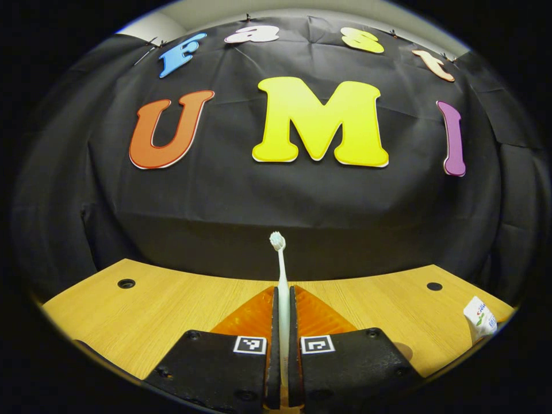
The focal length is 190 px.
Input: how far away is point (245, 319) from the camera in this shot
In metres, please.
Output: 0.083 m
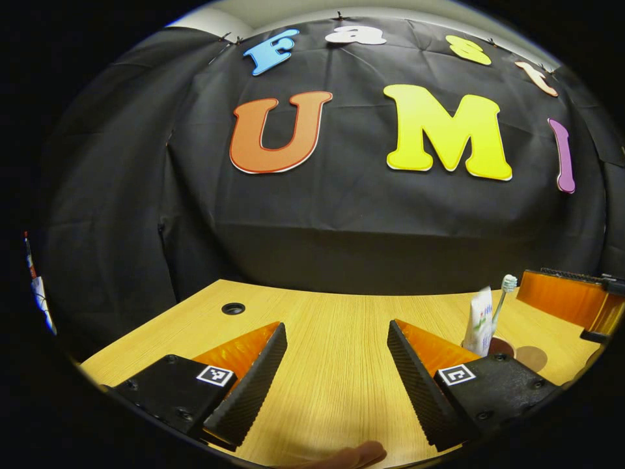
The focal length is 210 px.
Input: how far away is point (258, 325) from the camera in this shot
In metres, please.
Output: 0.343 m
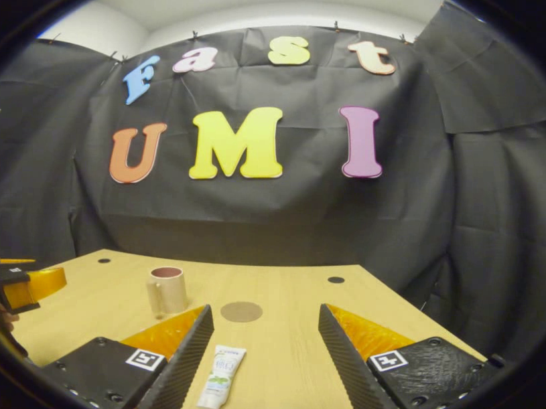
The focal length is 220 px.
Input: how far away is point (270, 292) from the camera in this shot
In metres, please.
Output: 0.536 m
